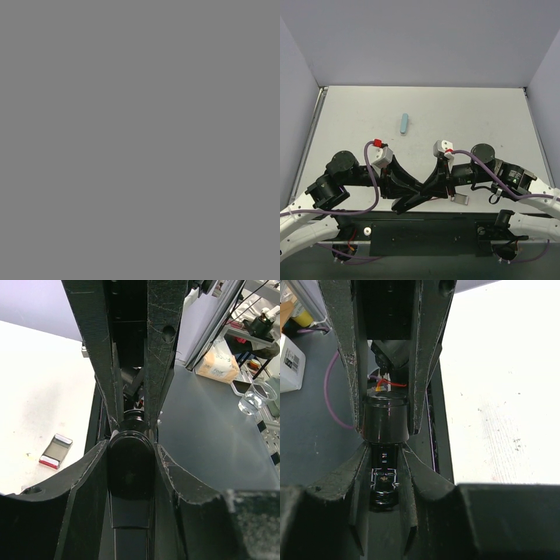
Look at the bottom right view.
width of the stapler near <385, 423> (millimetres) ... 24
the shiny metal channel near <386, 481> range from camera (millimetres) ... 128
